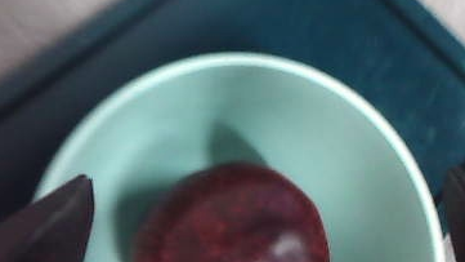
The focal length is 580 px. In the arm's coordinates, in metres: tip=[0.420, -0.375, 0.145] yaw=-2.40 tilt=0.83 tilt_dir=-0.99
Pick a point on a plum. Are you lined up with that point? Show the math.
Plum: pixel (232, 260)
Spot straight below the gripper: (243, 230)
Error right in the image ≈ -0.002 m
Error up in the image ≈ -0.009 m
Image right, in the arm's axes = (cos(yaw), sin(yaw)) = (cos(-2.40), sin(-2.40)) = (-0.737, -0.675)
Image up, in the arm's axes = (-sin(yaw), cos(yaw)) = (0.675, -0.737)
Move = error right * image right + error up * image up = -0.002 * (-0.737, -0.675) + (-0.009) * (0.675, -0.737) = (-0.005, 0.008) m
Target = tip + move = (0.420, -0.375) + (-0.005, 0.008) = (0.415, -0.367) m
Length of the move = sqrt((-0.005)^2 + 0.008^2) = 0.009 m
Lined up (within 0.02 m)? 0.009 < 0.02, so yes
